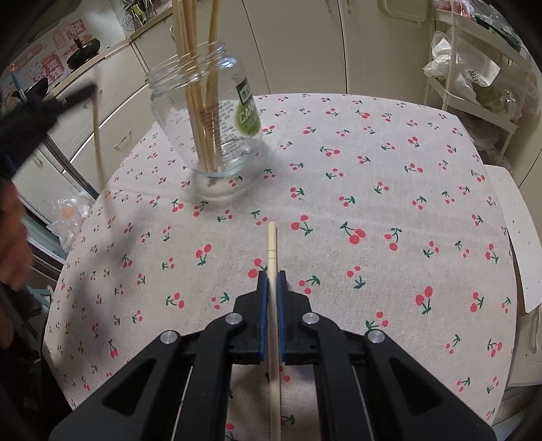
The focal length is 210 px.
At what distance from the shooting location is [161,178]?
218 millimetres

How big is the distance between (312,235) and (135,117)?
1319mm

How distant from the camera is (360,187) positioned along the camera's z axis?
151 millimetres

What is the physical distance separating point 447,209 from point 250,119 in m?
0.175

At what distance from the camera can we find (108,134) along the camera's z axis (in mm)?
784

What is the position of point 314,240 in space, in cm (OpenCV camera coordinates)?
(2.8, 0.9, 13.8)

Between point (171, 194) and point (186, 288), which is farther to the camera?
point (171, 194)

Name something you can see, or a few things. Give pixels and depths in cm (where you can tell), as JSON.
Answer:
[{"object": "white shelf rack", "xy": [450, 72]}, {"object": "glass jar", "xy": [234, 142]}, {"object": "tablecloth", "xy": [373, 190], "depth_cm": 14.7}]

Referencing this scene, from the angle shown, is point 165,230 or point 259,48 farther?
point 259,48

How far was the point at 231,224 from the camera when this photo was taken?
0.161 metres

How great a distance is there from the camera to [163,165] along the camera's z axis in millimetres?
230

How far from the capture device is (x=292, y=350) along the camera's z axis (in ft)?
0.208

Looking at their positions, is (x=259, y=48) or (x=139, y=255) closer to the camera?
(x=139, y=255)

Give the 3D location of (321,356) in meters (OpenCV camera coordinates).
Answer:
(0.016, 0.042, 0.057)

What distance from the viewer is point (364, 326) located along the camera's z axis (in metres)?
0.103

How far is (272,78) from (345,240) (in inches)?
38.32

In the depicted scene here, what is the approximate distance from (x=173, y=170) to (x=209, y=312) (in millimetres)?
172

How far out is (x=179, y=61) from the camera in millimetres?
98
